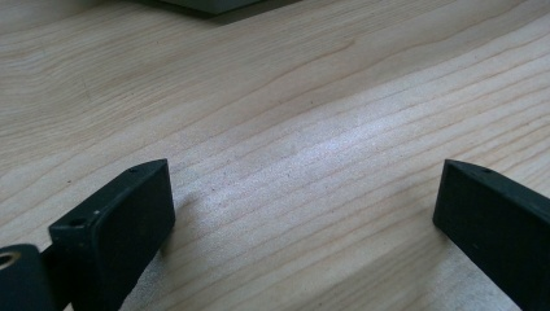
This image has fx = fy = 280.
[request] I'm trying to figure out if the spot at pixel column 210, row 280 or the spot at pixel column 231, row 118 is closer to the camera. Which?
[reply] spot at pixel column 210, row 280
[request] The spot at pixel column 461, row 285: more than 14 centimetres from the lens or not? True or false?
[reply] false
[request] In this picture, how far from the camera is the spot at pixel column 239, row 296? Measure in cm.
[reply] 8.9
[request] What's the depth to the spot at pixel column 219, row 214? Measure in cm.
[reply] 10.0
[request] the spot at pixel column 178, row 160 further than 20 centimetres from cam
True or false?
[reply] false
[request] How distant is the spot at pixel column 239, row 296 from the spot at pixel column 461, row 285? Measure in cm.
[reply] 7.1
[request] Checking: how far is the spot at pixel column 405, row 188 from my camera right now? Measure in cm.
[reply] 10.4
